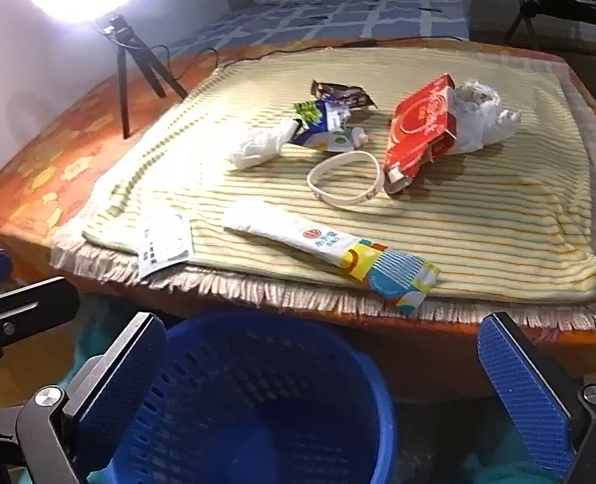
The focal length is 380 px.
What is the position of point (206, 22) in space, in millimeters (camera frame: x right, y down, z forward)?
(-382, -866, 1311)

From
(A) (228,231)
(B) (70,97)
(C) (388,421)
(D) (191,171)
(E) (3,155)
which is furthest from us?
(B) (70,97)

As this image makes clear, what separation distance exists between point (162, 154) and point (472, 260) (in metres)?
0.395

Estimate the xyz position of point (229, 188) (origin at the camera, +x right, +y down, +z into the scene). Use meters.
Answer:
(-0.072, -0.055, 0.390)

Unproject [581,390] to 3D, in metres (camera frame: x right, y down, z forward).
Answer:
(0.064, 0.037, 0.065)

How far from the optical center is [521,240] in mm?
274

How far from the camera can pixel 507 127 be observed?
0.325 metres

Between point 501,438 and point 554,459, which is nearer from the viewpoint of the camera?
point 554,459

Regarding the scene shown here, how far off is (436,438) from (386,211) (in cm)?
30.6

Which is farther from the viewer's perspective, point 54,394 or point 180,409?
point 180,409

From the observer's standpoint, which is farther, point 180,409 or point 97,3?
point 97,3

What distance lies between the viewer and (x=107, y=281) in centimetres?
34.8

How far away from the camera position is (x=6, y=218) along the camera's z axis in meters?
0.505

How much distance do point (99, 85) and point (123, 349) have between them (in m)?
1.086

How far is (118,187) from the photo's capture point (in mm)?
421

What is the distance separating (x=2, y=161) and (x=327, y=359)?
34.56 inches

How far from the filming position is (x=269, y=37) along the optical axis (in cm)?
91.5

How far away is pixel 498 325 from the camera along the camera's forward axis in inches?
3.83

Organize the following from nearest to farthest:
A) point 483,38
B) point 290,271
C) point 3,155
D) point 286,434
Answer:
1. point 290,271
2. point 286,434
3. point 3,155
4. point 483,38

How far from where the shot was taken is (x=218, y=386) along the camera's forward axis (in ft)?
1.350

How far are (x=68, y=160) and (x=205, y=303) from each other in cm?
47.2

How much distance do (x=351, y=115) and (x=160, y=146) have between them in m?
0.259

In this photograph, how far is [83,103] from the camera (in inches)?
32.97
